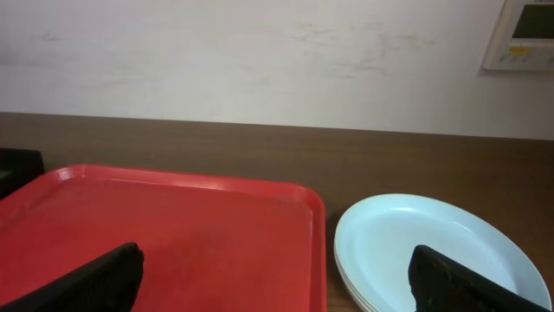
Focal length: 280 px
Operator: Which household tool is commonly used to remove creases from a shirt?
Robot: A clothes iron
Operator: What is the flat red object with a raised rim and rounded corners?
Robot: It appears to be a tray.
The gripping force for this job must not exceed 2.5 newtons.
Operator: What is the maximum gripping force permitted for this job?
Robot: The maximum permitted gripping force is 2.5 newtons.
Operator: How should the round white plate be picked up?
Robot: It should be grasped gently by its rim and kept level.
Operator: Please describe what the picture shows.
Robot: A red tray and a round white plate rest on a dark brown wooden surface before a white wall, with black gripper fingers visible at the lower edge.
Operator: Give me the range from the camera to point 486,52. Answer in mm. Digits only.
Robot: 507
